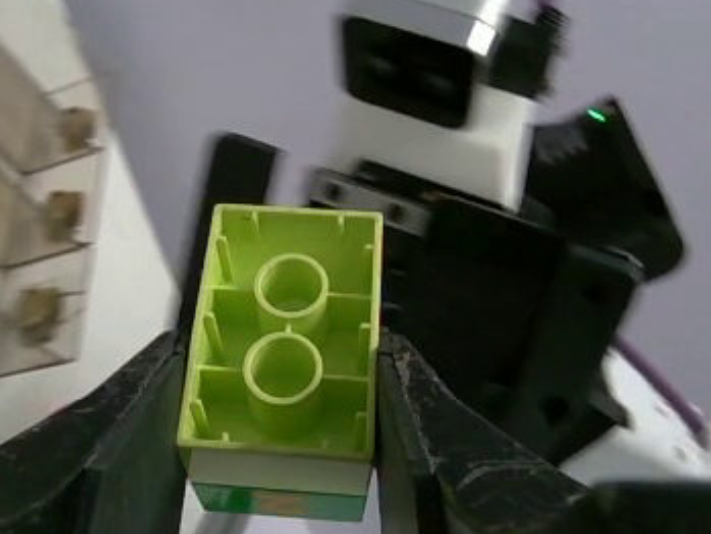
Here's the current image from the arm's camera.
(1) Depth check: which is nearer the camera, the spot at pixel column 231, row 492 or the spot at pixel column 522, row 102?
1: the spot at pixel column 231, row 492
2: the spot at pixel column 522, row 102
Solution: 1
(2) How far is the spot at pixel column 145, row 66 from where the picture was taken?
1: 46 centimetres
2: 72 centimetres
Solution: 2
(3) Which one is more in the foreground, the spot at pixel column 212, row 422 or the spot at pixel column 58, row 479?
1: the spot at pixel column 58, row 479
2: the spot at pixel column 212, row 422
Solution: 1
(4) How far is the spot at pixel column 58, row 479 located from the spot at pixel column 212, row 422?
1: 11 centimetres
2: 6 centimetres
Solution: 2
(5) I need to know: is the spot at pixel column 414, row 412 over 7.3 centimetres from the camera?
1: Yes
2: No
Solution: 1
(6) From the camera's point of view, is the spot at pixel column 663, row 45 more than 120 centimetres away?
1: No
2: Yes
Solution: 1
